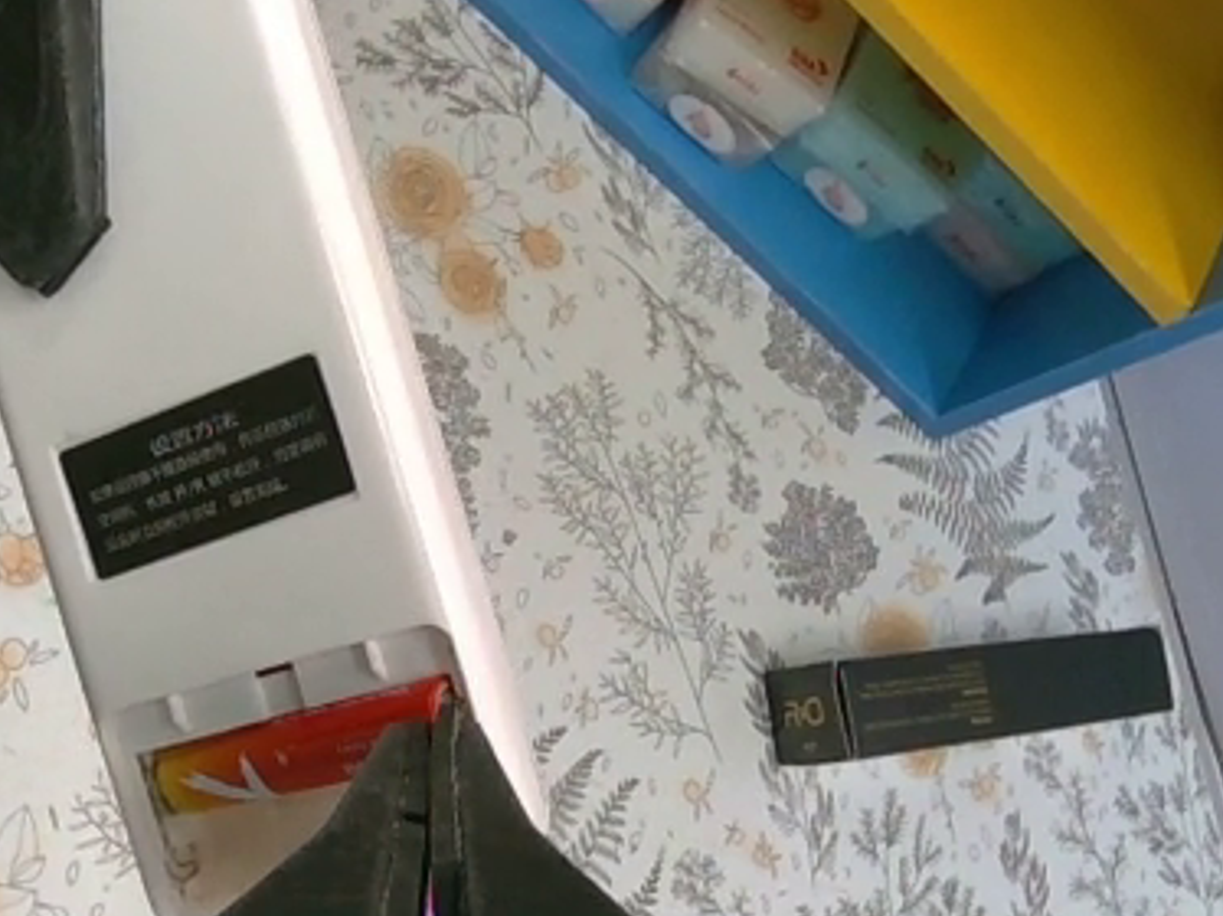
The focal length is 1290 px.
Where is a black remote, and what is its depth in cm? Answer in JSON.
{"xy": [969, 698], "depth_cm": 52.3}
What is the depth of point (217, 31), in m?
0.147
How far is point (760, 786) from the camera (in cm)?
53.2
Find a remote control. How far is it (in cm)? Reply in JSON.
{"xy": [230, 338], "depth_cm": 15.0}
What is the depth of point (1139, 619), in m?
0.642
